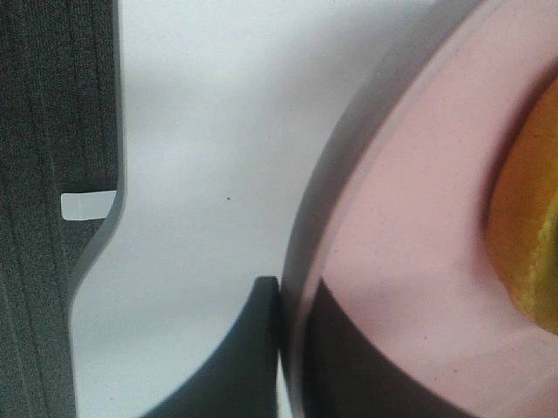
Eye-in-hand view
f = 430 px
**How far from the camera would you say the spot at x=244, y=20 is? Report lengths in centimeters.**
16.4 cm

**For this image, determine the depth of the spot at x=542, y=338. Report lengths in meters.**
0.160 m

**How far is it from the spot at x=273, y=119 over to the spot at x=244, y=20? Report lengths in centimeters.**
4.1 cm

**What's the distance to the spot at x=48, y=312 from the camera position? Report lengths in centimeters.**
84.7 cm

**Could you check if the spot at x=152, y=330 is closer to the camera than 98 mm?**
no

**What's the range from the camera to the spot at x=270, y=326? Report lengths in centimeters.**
9.0 cm

